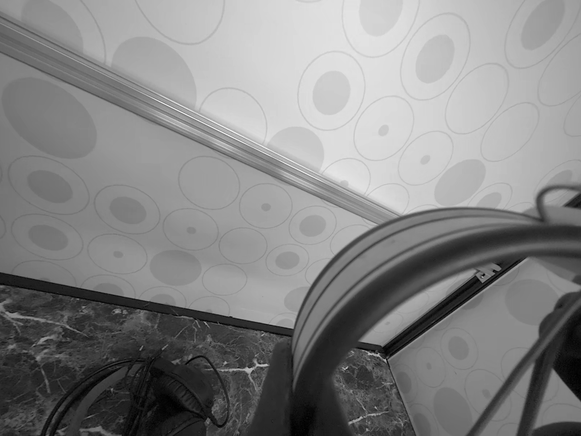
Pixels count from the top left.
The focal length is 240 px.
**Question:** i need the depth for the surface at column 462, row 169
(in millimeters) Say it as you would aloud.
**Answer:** four hundred eighty millimetres

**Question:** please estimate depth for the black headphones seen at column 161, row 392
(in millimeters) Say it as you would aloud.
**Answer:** four hundred nine millimetres

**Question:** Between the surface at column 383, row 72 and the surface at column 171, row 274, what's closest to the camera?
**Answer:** the surface at column 383, row 72

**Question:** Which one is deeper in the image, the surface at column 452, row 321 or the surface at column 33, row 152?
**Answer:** the surface at column 452, row 321

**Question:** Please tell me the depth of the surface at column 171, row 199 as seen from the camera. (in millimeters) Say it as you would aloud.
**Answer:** four hundred fifty-one millimetres

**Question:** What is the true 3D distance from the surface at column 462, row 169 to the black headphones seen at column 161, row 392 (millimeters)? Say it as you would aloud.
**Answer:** six hundred sixty-nine millimetres

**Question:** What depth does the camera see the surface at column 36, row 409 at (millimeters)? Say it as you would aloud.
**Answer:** three hundred seventy-three millimetres

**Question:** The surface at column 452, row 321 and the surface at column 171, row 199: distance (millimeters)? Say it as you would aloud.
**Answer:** eight hundred thirty-six millimetres

